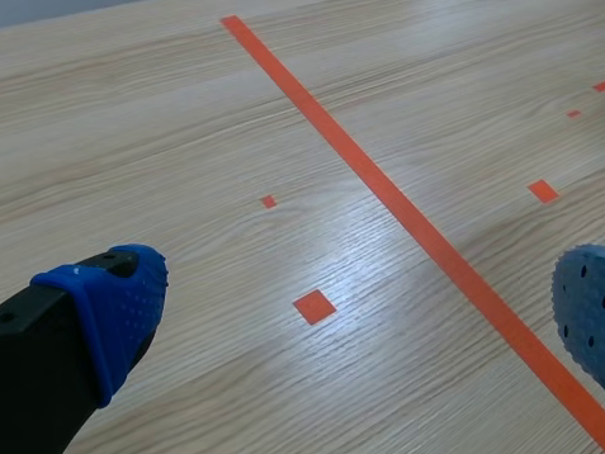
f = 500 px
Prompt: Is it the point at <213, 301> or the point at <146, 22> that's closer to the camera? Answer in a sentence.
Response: Of the point at <213, 301> and the point at <146, 22>, the shallower in depth is the point at <213, 301>.

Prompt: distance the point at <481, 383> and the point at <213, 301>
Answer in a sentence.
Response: The point at <481, 383> and the point at <213, 301> are 16.1cm apart.

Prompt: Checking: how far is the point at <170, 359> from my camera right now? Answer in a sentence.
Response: Along the camera's viewing axis, the point at <170, 359> is 27.1cm out.

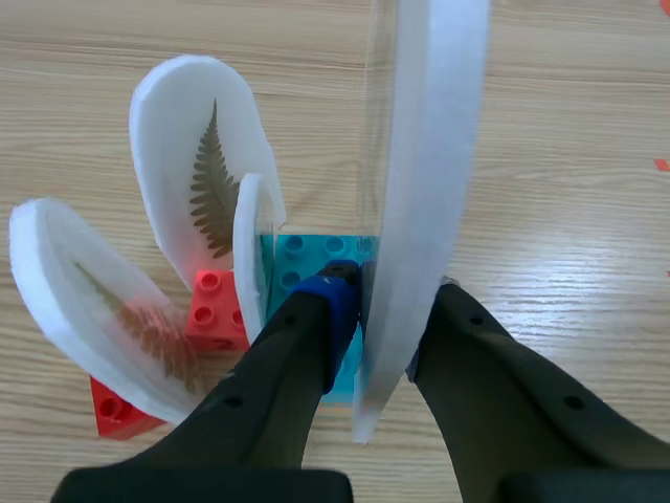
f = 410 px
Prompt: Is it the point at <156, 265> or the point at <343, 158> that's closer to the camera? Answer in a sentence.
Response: Of the point at <156, 265> and the point at <343, 158>, the shallower in depth is the point at <156, 265>.

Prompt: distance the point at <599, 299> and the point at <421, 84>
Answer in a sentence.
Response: The point at <599, 299> and the point at <421, 84> are 18.5cm apart.

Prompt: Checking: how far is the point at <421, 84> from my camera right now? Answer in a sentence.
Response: Along the camera's viewing axis, the point at <421, 84> is 6.4cm out.

